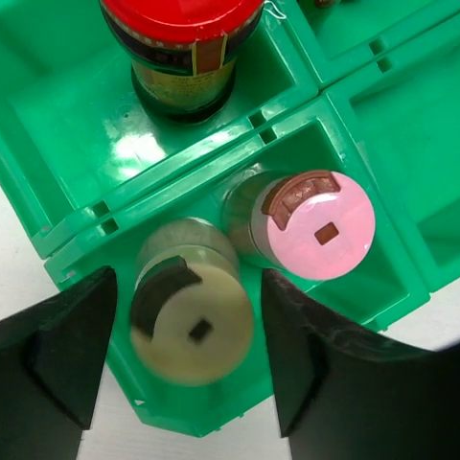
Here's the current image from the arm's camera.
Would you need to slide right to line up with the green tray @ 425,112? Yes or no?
Yes
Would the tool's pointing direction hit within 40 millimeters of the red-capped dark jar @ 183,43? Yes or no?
No
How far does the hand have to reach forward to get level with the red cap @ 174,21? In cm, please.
About 5.1 centimeters
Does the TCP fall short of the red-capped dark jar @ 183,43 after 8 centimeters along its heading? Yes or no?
No
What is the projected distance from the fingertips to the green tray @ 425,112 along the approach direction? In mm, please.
About 156 millimeters
